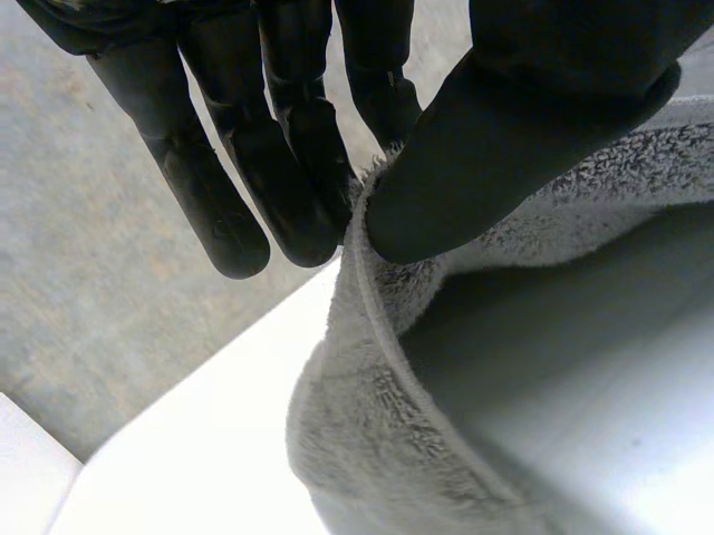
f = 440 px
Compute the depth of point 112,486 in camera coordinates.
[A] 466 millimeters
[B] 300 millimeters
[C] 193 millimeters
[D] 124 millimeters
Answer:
[A] 466 millimeters
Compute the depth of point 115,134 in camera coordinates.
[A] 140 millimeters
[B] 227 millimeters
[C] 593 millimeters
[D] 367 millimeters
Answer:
[C] 593 millimeters
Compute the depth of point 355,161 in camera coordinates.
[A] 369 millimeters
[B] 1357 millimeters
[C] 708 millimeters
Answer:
[C] 708 millimeters
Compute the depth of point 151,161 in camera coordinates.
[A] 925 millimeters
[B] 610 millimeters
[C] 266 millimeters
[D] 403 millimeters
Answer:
[B] 610 millimeters
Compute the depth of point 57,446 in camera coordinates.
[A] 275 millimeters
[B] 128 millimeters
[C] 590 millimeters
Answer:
[C] 590 millimeters
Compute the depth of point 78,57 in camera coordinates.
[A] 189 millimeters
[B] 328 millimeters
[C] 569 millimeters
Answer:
[C] 569 millimeters
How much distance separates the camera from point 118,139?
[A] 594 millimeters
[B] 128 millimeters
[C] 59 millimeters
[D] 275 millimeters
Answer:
[A] 594 millimeters
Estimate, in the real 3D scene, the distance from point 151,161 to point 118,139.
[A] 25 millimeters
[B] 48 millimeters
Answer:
[B] 48 millimeters
